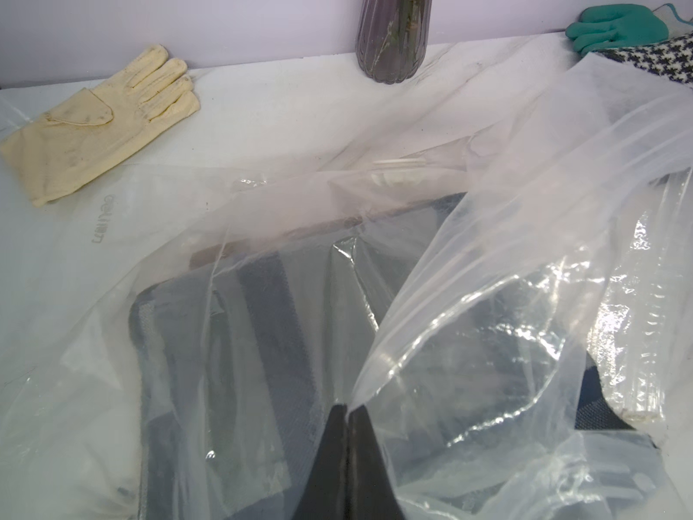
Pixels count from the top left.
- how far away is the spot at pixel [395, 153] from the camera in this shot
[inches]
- The spot at pixel [395, 153] sits about 15.4 in away.
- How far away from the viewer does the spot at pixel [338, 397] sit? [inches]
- 7.9 in or so.
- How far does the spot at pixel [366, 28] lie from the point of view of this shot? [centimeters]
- About 39.4 cm from the camera.
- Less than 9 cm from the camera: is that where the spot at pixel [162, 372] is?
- No.
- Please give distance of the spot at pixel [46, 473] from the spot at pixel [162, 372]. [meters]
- Approximately 0.177 m.
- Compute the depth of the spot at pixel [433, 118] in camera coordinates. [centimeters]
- Close to 41.2 cm.
